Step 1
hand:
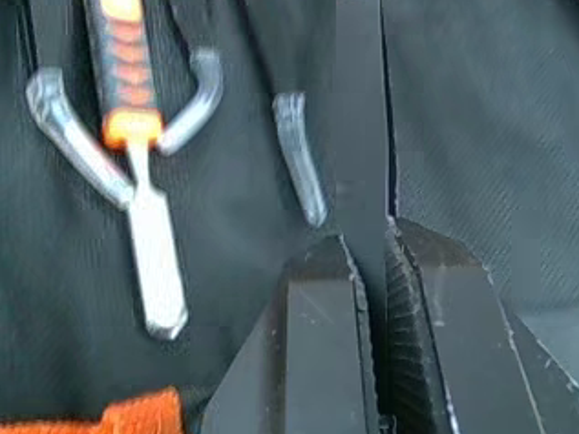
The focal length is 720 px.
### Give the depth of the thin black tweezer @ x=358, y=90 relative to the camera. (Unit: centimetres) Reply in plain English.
Depth: 11.7 cm.

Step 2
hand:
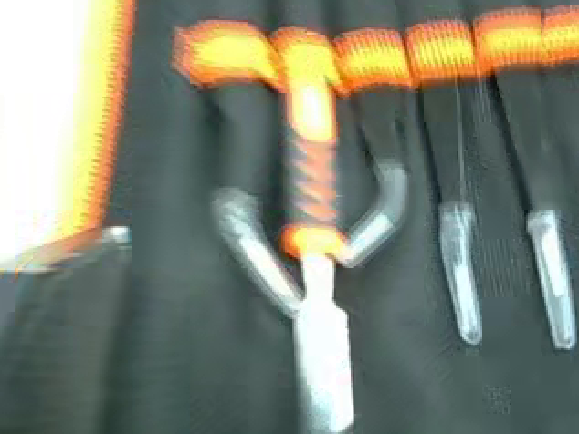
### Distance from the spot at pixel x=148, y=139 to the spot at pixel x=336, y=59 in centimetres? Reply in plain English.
Close to 4.9 cm.

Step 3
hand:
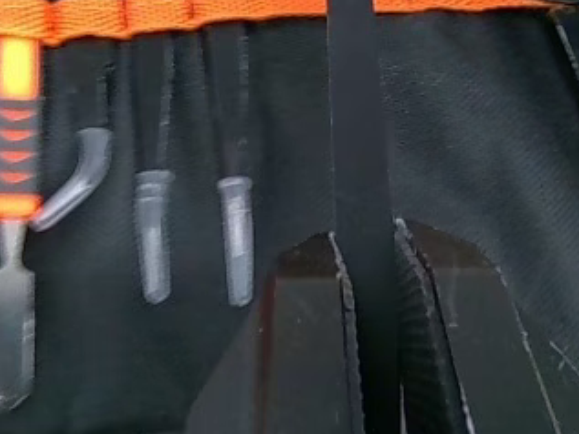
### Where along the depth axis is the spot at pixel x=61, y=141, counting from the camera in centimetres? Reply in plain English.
I'd estimate 15.5 cm.

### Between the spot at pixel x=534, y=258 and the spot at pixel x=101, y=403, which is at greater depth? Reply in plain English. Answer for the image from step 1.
It would be the spot at pixel x=534, y=258.

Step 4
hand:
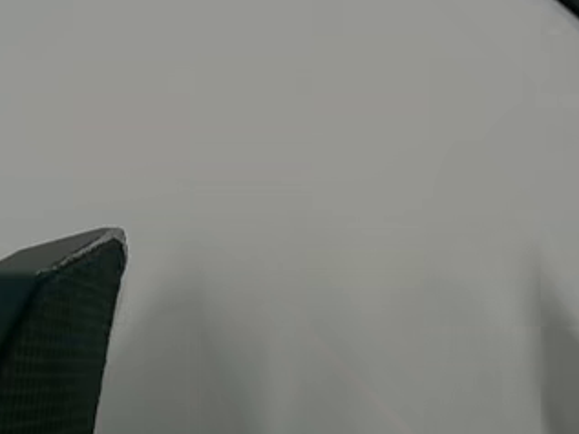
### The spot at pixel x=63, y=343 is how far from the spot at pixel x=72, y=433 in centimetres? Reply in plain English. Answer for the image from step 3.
They're about 1.7 cm apart.

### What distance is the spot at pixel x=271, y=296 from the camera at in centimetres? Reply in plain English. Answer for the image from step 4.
12.4 cm or so.

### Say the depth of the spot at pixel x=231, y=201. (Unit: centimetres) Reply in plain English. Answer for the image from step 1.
13.8 cm.

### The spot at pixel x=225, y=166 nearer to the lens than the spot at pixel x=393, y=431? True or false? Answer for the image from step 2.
False.

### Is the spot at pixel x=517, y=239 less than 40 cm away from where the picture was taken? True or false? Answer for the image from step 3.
True.

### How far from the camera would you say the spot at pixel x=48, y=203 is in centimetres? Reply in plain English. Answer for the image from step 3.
The spot at pixel x=48, y=203 sits about 14.6 cm away.

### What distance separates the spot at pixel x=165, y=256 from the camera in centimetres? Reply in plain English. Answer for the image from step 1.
12.7 cm from the camera.

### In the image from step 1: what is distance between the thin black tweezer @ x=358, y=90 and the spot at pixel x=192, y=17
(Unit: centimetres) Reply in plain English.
They're about 5.2 cm apart.

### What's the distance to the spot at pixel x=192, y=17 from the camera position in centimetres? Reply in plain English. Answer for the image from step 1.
Looks like 15.1 cm.

